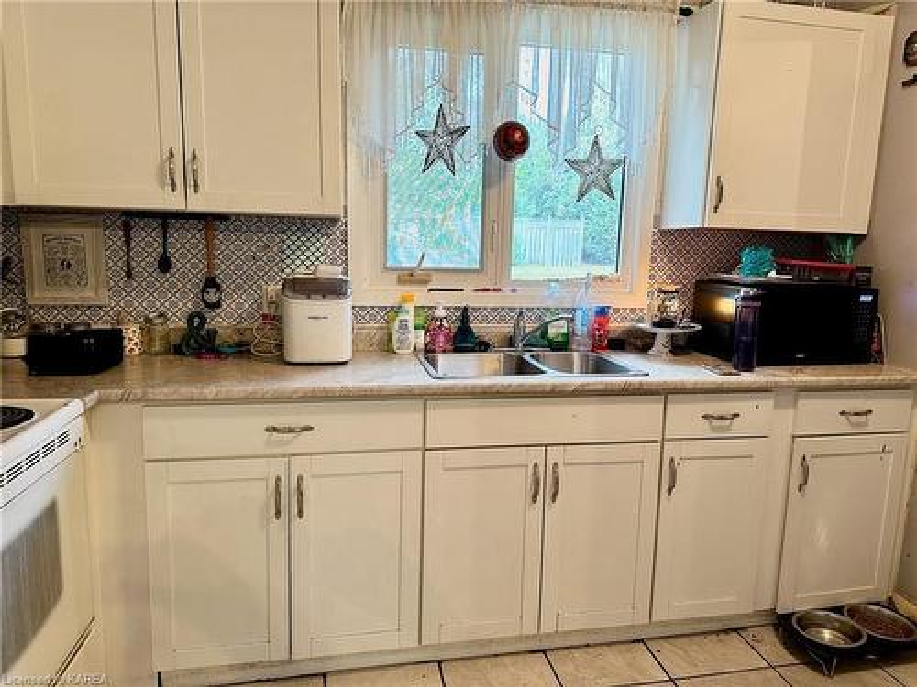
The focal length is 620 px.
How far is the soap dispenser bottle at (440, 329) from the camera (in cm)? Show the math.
Opposite edges: (438, 305), (438, 353)
True span ≈ 17.8 cm
Span in pixels = 353 - 305 = 48 px
Depth = focal length · true span / span in pixels = 620 · 17.8 / 48 = 229.9 cm
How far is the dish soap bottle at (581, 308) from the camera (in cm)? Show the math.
Opposite edges: (587, 275), (580, 350)
True span ≈ 29.7 cm
Span in pixels = √((587 - 580)² + (350 - 275)²) = 75 px
Depth = focal length · true span / span in pixels = 620 · 29.7 / 75 = 245.5 cm
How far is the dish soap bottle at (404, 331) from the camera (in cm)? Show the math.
Opposite edges: (403, 303), (403, 353)
True span ≈ 18.3 cm
Span in pixels = 353 - 303 = 50 px
Depth = focal length · true span / span in pixels = 620 · 18.3 / 50 = 226.9 cm
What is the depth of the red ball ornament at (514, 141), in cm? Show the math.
Opposite edges: (510, 120), (510, 162)
True span ≈ 15.3 cm
Span in pixels = 162 - 120 = 42 px
Depth = focal length · true span / span in pixels = 620 · 15.3 / 42 = 225.9 cm
